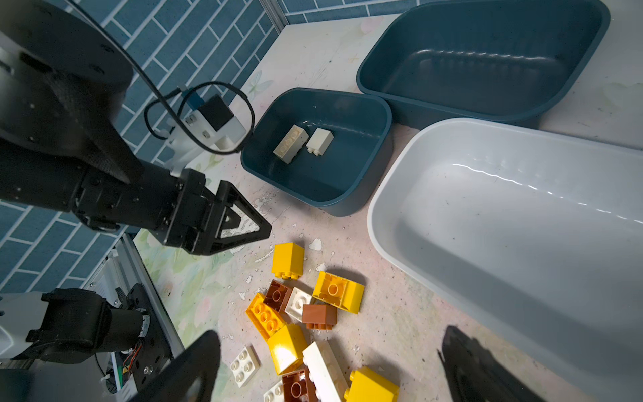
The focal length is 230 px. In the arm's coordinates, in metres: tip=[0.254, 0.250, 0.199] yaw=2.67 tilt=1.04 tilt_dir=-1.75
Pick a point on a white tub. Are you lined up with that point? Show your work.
White tub: at (487, 215)
Spot straight below the gripper: (402, 342)
Gap right in the picture ≈ 0.112 m
Gap up in the picture ≈ 0.113 m
Picture right, in the arm's axes = (cos(yaw), sin(yaw)) = (cos(2.67), sin(2.67)) = (-0.891, 0.454)
Picture up, in the arm's axes = (-sin(yaw), cos(yaw)) = (-0.454, -0.891)
Move = gap right × picture right + gap up × picture up = 0.112 × (-0.891, 0.454) + 0.113 × (-0.454, -0.891) = (-0.151, -0.050) m
Target = tip + move = (0.254, 0.250) + (-0.151, -0.050) = (0.103, 0.200) m
Distance to move = √((-0.151)² + (-0.050)²) = 0.159 m
Lined up (within 0.02 m)? 0.159 ≥ 0.02, so no
